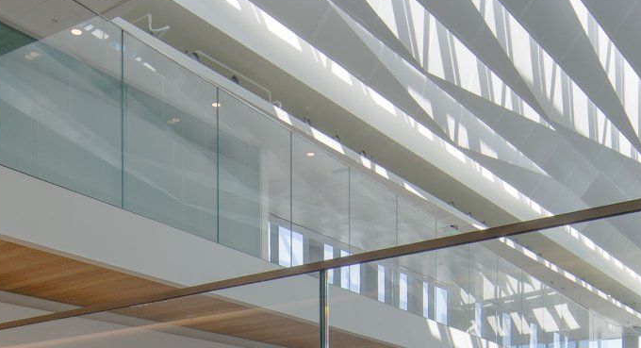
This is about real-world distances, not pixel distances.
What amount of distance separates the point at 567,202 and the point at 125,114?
8688 millimetres

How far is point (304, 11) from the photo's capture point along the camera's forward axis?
368 inches

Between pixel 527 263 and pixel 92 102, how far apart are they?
18.7 feet

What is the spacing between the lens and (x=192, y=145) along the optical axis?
29.1ft

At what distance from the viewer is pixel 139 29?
962cm

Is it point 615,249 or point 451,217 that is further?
point 451,217

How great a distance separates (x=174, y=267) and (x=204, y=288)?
5173mm

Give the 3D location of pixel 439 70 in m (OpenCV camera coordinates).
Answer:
(1.25, -1.09, 9.92)

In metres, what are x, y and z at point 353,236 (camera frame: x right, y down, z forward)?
(0.39, 0.74, 11.36)

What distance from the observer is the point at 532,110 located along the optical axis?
451 inches

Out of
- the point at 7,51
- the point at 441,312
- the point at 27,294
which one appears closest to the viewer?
the point at 441,312

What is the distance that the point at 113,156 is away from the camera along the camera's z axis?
8.04 m

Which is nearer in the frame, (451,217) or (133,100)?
(133,100)

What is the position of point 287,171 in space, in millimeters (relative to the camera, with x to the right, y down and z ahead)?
(-353, -32, 10187)

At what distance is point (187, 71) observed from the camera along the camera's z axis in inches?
348

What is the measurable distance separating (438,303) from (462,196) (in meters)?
15.1

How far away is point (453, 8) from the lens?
8.01 m

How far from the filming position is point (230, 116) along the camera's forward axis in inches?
374

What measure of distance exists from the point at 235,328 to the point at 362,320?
1.81 ft

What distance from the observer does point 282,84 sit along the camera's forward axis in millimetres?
13051

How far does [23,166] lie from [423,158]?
852 cm

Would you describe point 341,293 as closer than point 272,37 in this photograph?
Yes

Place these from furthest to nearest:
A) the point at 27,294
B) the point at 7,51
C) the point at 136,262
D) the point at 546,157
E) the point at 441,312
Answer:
the point at 546,157, the point at 27,294, the point at 136,262, the point at 7,51, the point at 441,312
